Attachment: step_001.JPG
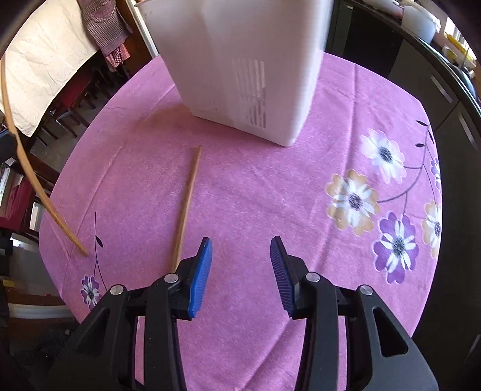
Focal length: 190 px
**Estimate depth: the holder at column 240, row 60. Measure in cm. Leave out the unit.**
10.2

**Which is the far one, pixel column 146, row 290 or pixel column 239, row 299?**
pixel column 239, row 299

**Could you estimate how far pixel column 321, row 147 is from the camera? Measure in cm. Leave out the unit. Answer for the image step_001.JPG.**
17.7

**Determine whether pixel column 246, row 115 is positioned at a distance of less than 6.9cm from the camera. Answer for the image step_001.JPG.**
No

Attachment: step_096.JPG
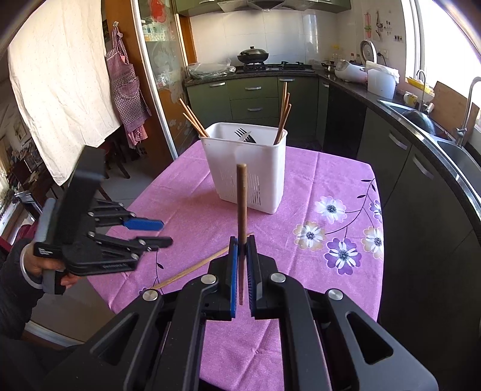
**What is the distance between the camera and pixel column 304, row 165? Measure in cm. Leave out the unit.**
46.6

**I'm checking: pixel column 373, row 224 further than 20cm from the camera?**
Yes

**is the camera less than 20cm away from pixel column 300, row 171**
No

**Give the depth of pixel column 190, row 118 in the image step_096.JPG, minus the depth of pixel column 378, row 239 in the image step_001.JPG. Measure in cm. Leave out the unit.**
13.8

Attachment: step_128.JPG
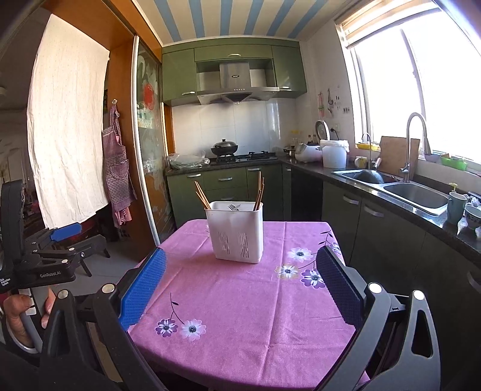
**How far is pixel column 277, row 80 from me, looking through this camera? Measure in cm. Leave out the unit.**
185.8

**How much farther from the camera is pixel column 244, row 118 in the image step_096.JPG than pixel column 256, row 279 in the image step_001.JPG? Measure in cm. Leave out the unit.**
162.0

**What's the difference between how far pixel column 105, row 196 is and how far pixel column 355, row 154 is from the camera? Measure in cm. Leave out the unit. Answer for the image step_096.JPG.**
59.7

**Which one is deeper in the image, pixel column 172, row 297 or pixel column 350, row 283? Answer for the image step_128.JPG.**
pixel column 172, row 297

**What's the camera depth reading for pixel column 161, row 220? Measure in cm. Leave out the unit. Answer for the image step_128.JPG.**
171.4

